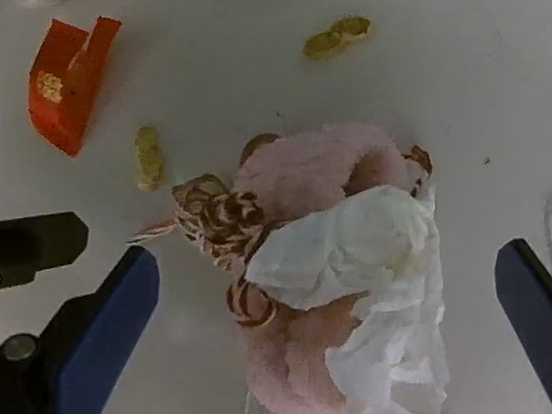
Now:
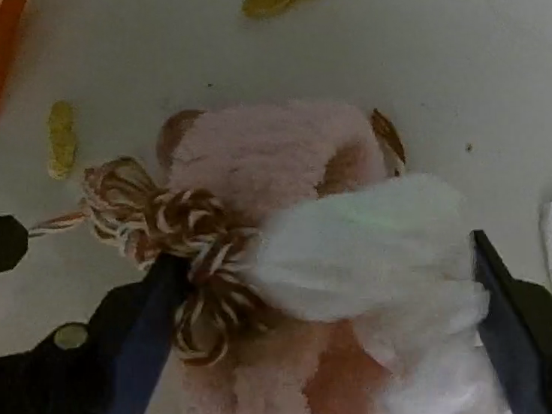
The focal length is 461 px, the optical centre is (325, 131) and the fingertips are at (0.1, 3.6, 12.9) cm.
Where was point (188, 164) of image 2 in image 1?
[251, 176]
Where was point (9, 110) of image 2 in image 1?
[97, 132]
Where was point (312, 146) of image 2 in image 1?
[339, 156]
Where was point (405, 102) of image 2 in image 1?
[435, 125]
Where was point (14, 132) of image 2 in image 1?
[102, 151]
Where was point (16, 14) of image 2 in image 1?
[103, 51]
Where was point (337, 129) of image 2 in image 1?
[360, 142]
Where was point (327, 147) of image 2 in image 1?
[352, 156]
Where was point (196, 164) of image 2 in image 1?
[256, 176]
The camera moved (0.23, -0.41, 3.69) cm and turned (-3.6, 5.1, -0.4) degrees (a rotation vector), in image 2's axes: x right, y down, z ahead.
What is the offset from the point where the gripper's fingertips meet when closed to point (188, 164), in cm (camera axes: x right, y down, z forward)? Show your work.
In image 1: (251, 176)
Lens distortion: too large to triangulate
Depth by eye ≈ 11.5 cm
Right of the camera = (x - centre x) · depth / focal length = (188 - 325) · 11.5 / 461 = -3.4 cm
Down from the camera = (y - centre y) · depth / focal length = (164 - 131) · 11.5 / 461 = 0.8 cm
Offset = (right, down, depth) - fingertips = (-3.4, 0.8, 11.5) - (0.1, 3.6, 12.9) = (-3.5, -2.8, -1.4) cm
Between the fingers? no
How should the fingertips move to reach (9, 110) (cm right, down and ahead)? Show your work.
In image 1: (97, 132)
Lens distortion: too large to triangulate
Depth by eye ≈ 16.3 cm
Right of the camera ≈ -13.5 cm
Down from the camera ≈ -0.9 cm
Offset = (right, down, depth) - fingertips = (-13.5, -0.9, 16.3) - (0.1, 3.6, 12.9) = (-13.6, -4.5, 3.4) cm
Between the fingers? no
